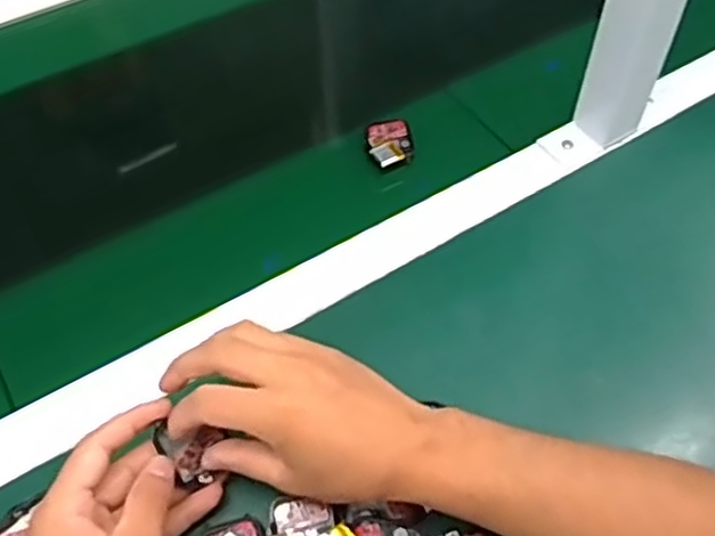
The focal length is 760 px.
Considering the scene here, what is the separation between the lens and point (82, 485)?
0.400m

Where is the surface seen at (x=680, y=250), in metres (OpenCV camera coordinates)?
(0.233, -0.013, 0.542)

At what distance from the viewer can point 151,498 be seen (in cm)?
40.8

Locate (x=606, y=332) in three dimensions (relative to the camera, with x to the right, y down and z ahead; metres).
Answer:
(0.183, 0.046, 0.557)

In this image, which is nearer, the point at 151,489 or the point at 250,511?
the point at 151,489

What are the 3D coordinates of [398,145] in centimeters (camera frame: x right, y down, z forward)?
(3.4, -9.9, 60.5)

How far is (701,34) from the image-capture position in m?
1.470

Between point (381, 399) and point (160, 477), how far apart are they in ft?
0.407

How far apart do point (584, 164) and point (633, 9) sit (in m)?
0.120

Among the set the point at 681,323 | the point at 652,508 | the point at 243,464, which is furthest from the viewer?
the point at 681,323

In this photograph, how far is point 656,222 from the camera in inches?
21.64

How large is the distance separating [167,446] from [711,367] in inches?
14.13

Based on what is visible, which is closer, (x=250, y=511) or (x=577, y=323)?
(x=250, y=511)

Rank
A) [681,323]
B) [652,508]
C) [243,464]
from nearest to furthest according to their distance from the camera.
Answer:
[652,508] → [243,464] → [681,323]

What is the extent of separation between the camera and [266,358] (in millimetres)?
413

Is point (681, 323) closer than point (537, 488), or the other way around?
point (537, 488)

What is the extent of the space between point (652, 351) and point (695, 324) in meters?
0.035

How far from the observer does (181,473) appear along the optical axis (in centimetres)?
44.3

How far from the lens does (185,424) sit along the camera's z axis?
1.349ft

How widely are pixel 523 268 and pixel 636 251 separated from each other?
0.271 feet

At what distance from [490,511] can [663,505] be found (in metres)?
0.086

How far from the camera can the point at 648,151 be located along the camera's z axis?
0.568 meters

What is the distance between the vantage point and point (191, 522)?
1.448 ft
